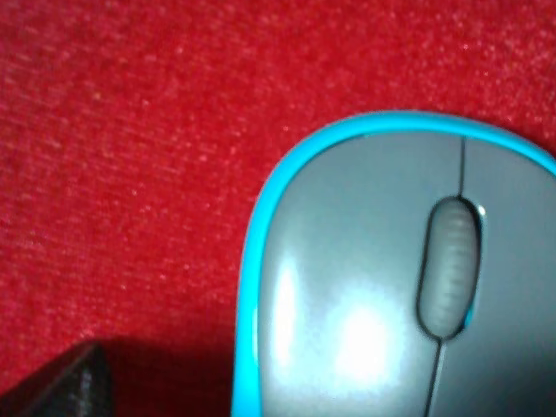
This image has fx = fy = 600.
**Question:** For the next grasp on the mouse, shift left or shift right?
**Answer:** The mouse lies to the gripper's right.

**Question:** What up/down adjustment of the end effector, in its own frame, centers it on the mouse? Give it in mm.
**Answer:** Relative to where the jaws point in the wrist view, the mouse is 33 mm up.

